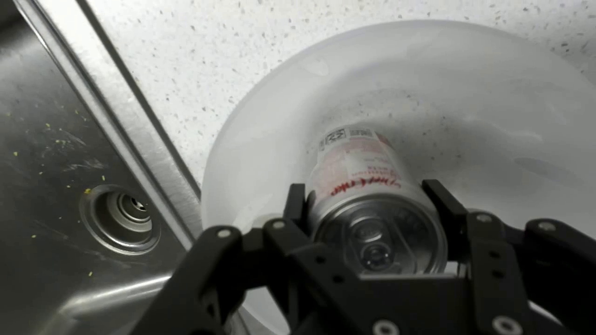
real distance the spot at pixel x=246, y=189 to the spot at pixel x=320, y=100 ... 8.2 centimeters.
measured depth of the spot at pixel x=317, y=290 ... 8.6 centimeters.
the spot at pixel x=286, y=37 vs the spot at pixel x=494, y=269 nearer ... The spot at pixel x=494, y=269.
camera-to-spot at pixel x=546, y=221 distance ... 11.9 centimeters.
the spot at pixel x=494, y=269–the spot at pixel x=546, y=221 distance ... 4.5 centimeters.
